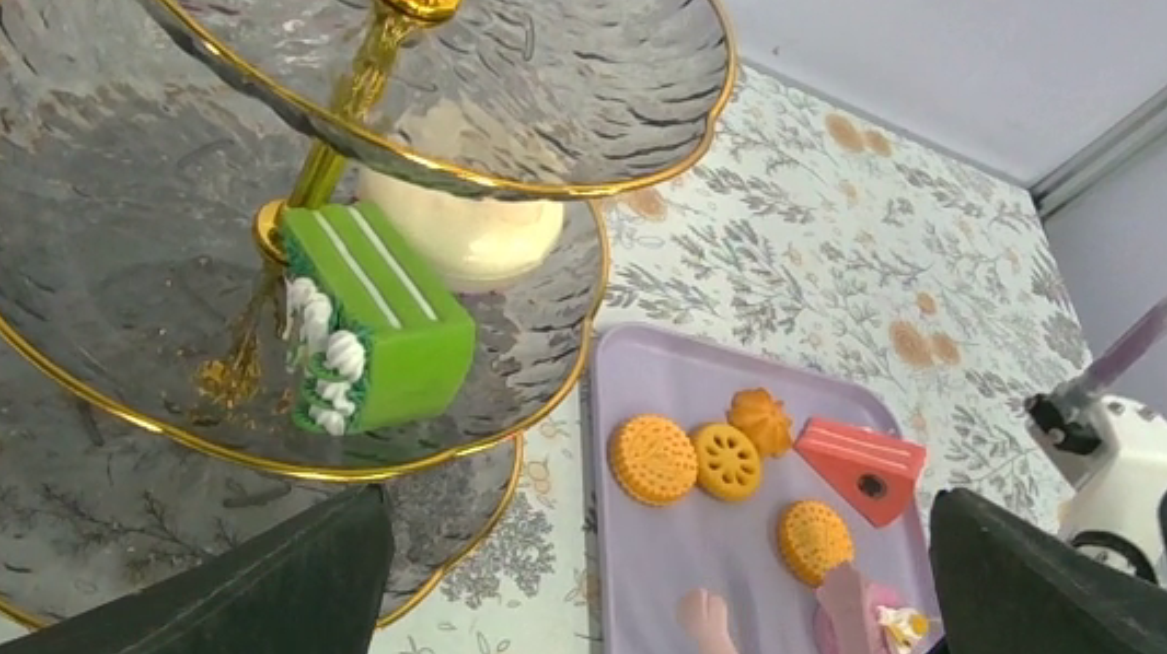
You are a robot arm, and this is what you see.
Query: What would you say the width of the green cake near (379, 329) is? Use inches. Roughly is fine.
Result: About 2in.
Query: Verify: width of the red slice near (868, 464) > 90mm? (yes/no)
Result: no
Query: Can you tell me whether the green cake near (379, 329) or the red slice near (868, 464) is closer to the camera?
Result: Pretty sure it's the green cake.
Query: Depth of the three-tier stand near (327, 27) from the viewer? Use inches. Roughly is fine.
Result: Close to 8in.
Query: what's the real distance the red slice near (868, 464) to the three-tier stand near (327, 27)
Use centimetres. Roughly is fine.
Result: Around 40cm.
